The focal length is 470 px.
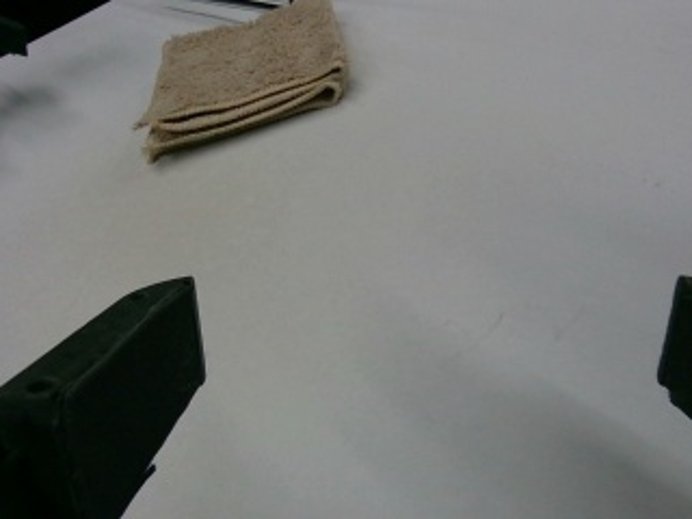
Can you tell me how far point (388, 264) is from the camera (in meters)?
0.183

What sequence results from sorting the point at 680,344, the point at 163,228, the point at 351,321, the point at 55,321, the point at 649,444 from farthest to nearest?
the point at 163,228 > the point at 55,321 > the point at 351,321 > the point at 649,444 > the point at 680,344

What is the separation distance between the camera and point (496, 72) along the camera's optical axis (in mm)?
245

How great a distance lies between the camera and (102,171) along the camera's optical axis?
30.2 centimetres

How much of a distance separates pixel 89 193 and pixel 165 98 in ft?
0.246

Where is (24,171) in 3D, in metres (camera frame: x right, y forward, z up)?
(-0.216, 0.335, 0.059)

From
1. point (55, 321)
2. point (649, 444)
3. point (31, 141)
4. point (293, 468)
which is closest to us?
point (649, 444)

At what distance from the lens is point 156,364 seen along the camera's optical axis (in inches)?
3.08

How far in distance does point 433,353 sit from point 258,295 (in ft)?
0.256

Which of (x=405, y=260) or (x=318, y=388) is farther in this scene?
(x=405, y=260)

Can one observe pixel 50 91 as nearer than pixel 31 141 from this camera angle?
No

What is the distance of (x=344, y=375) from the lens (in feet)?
0.517

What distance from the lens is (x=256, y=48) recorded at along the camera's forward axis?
31.7 cm

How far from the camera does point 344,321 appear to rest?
172 mm

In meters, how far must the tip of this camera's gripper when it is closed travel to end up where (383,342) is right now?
0.054

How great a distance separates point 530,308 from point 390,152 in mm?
110

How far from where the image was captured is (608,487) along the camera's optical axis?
11.3 cm

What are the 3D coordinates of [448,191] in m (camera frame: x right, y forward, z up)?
(0.044, 0.198, 0.029)

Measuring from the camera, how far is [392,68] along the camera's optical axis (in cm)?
28.0

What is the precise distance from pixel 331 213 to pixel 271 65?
0.132 metres

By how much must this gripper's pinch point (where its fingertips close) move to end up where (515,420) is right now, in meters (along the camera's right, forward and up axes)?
(0.030, 0.019, -0.038)

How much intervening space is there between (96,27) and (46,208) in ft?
1.072

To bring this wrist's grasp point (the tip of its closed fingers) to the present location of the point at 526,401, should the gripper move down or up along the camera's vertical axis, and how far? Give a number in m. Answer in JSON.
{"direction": "down", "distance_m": 0.033}

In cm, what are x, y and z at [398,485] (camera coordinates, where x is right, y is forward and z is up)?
(1.5, 13.0, -6.3)

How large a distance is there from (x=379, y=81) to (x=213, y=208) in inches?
4.80

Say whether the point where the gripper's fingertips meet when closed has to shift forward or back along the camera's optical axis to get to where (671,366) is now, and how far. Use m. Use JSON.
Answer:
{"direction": "back", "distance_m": 0.029}

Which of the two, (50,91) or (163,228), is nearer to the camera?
(163,228)
